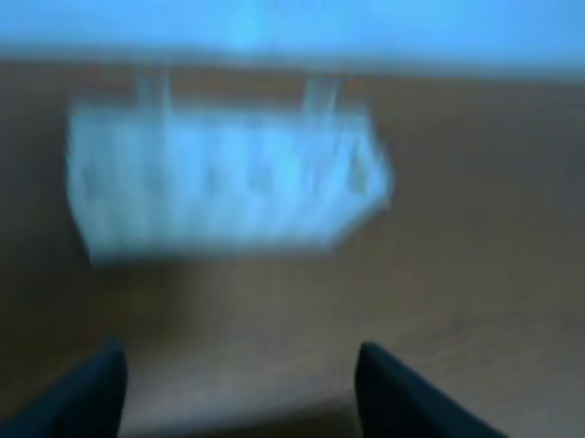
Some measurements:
The white perforated plastic rack at pixel column 201, row 178 lies ahead of the gripper tips, along the gripper axis, by 13.9 cm.
The left/right displacement of the white perforated plastic rack at pixel column 201, row 178 relative to the tool tip is 3.0 cm to the left.
